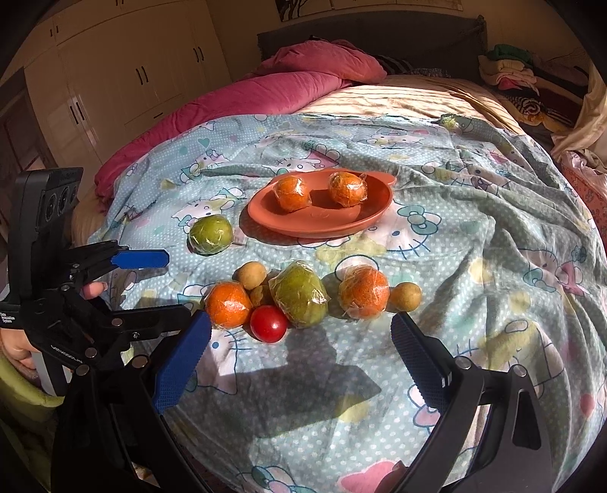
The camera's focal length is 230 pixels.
Measured from the camera, pixel (400, 282) is 17.8 cm away.
The z-distance from the camera to pixel (469, 336) is 12.4 cm.
Judging by eye, pixel (393, 373) is 12.1 cm from the camera.
Pixel (165, 239) and pixel (469, 336) are 36.3 cm apart.
